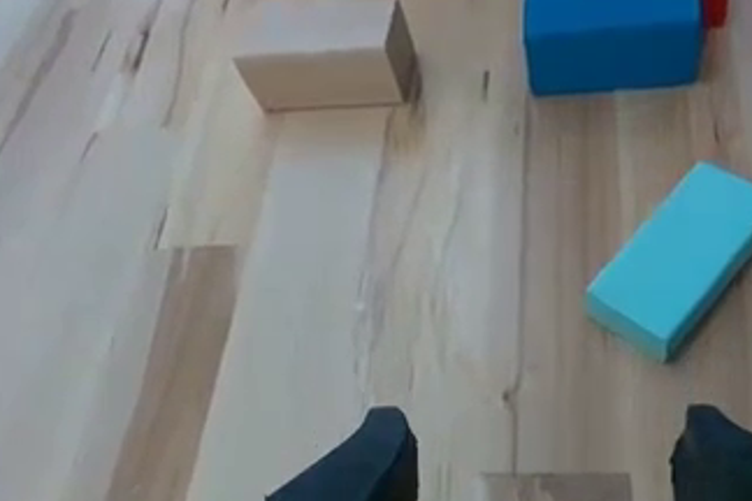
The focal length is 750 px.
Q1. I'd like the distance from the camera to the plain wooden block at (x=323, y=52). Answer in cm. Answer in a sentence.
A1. The plain wooden block at (x=323, y=52) has a depth from the camera of 27.3 cm.

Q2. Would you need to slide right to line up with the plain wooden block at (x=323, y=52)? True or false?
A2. false

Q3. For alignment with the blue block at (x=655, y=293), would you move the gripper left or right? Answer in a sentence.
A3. Relative to the end effector, the blue block at (x=655, y=293) falls on the right.

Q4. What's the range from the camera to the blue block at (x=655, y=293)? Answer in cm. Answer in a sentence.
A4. The camera sees the blue block at (x=655, y=293) at a depth of 21.5 cm.

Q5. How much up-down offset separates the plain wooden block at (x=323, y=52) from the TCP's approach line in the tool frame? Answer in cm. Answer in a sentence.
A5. For the arm to point straight at the plain wooden block at (x=323, y=52), its up/down shift in the gripper's own frame is 5.3 cm up.

